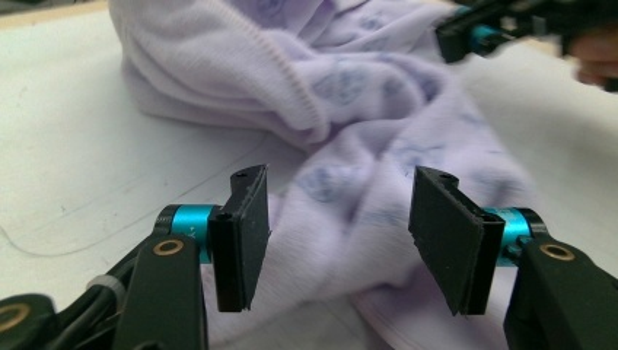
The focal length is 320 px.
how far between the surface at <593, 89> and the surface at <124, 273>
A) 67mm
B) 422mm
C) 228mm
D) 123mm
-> B
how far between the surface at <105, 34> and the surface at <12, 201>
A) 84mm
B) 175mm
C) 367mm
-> B
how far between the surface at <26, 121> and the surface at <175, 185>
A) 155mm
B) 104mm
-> B
